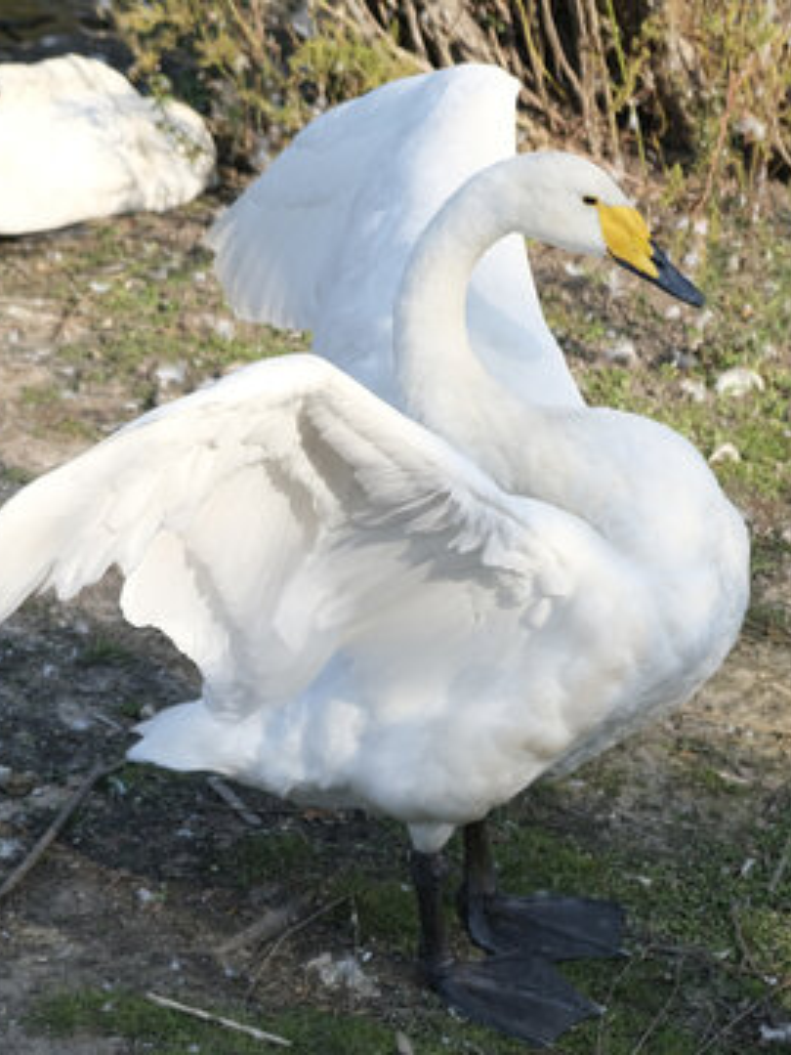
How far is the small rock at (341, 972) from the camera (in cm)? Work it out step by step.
Edge pixels: (305, 966), (378, 988)
True size ≈ 16.8 cm
Apparent size = sqrt((378 - 305)^2 + (988 - 966)^2) = 76 px
Focal length ≈ 1960 px
Depth = focal length * true size / apparent size = 1960 * 16.8 / 76 = 433.3 cm
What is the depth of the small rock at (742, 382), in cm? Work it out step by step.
Edge pixels: (713, 390), (760, 375)
True size ≈ 16.9 cm
Apparent size = sqrt((760 - 713)^2 + (390 - 375)^2) = 49 px
Depth = focal length * true size / apparent size = 1960 * 16.9 / 49 = 676.0 cm
